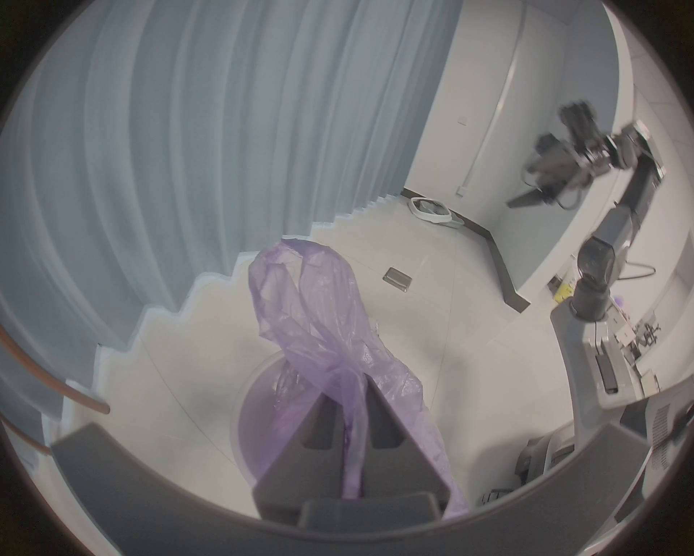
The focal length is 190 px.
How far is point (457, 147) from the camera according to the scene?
1444mm

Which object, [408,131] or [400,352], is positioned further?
[408,131]

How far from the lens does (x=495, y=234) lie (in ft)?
4.972

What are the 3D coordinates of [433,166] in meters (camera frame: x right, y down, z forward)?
(0.893, -1.145, 1.654)

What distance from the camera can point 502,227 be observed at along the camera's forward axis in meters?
1.392

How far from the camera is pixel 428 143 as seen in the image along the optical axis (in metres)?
1.552

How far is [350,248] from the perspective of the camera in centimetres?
91.1

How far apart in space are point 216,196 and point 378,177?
43.85 inches

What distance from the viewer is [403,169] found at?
158.8 cm

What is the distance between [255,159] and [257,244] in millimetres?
319

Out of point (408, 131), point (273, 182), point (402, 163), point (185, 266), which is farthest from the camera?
point (402, 163)

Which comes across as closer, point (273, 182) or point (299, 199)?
point (273, 182)

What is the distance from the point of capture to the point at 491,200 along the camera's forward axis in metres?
1.540

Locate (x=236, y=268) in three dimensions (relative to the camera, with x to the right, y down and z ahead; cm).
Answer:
(-41.4, -3.6, 64.8)

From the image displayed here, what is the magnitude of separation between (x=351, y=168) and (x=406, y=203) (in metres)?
1.039

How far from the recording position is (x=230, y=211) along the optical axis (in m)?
0.490

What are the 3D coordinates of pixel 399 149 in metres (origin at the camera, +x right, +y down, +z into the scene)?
(0.400, -0.974, 1.224)

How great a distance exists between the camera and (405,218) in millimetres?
1436

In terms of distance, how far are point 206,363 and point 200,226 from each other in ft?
1.239

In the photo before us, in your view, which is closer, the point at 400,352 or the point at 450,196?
the point at 400,352

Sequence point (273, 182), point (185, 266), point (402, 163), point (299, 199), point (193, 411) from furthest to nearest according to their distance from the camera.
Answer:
point (402, 163) → point (299, 199) → point (273, 182) → point (185, 266) → point (193, 411)

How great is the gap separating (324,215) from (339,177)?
21.6 cm

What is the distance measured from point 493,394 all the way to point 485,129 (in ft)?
6.911
